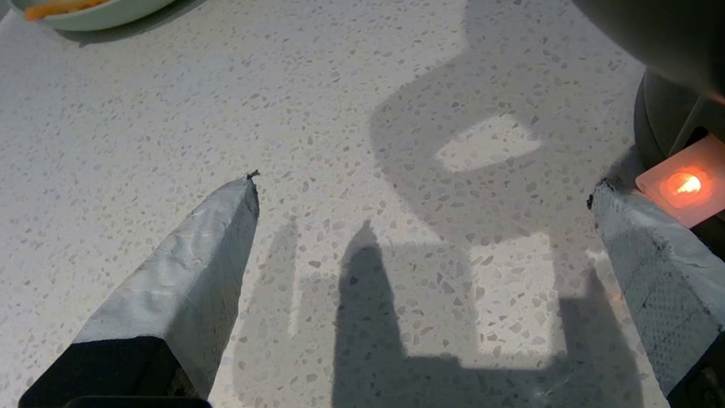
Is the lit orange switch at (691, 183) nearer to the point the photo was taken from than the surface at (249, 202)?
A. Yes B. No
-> A. Yes
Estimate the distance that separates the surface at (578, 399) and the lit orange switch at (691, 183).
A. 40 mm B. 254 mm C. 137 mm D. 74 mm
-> D. 74 mm
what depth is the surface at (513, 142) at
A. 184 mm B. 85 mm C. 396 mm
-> A. 184 mm
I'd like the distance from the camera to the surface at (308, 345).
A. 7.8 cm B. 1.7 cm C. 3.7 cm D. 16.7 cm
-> D. 16.7 cm
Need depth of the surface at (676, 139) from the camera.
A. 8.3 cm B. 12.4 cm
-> B. 12.4 cm
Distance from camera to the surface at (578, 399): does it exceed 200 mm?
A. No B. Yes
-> A. No
